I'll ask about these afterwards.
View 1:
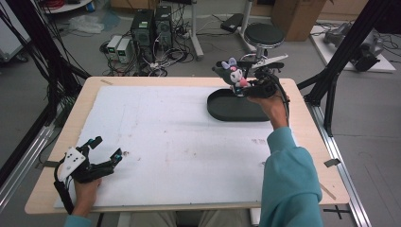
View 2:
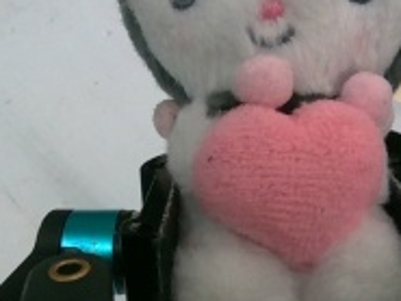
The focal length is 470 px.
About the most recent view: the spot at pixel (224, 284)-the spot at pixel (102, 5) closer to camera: The spot at pixel (224, 284)
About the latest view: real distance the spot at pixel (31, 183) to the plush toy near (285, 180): 29.2 cm
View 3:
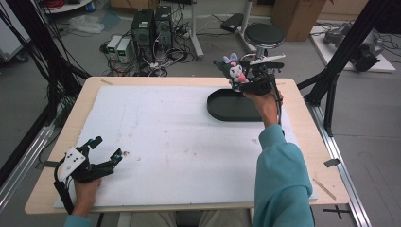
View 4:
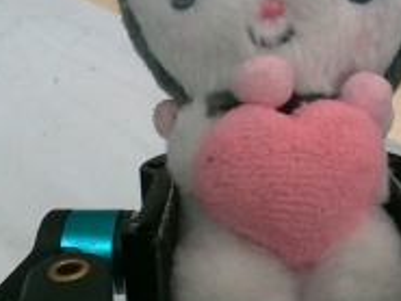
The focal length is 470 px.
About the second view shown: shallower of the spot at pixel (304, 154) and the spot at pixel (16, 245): The spot at pixel (304, 154)
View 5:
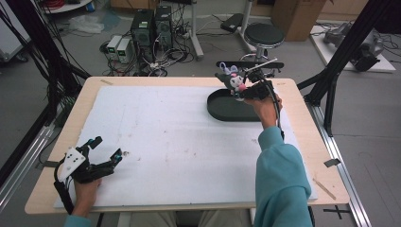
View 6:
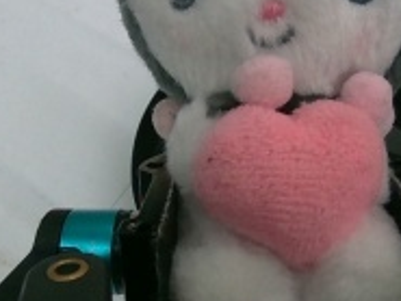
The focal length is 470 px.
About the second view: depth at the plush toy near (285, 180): 7.2 cm
